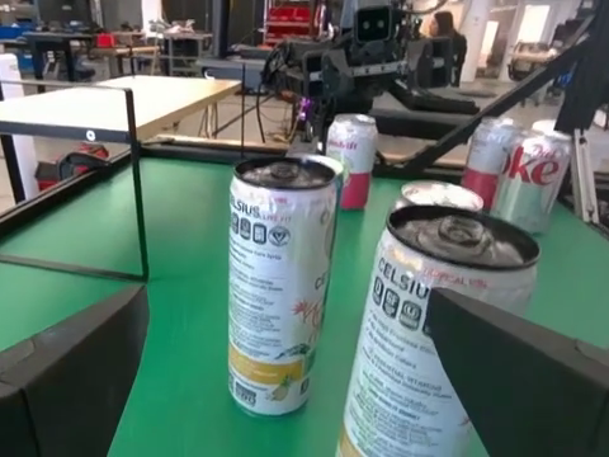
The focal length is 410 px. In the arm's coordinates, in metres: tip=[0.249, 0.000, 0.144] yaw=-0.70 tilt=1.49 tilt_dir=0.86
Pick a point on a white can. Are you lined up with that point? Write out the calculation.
White can: pixel (283, 196)
Going straight down, the gripper lands: below the image
Offset right in the image ≈ 0.004 m
Offset up in the image ≈ 0.091 m
Image right, in the arm's axes = (cos(yaw), sin(yaw)) = (cos(-0.70), sin(-0.70)) = (0.765, -0.644)
Image up, in the arm's axes = (-sin(yaw), cos(yaw)) = (0.644, 0.765)
Move = offset right × image right + offset up × image up = 0.004 × (0.765, -0.644) + 0.091 × (0.644, 0.765) = (0.062, 0.067) m
Target = tip + move = (0.249, 0.000) + (0.062, 0.067) = (0.311, 0.067) m
Length of the move = √(0.062² + 0.067²) = 0.091 m
Lined up (within 0.02 m)? 0.091 ≥ 0.02, so no
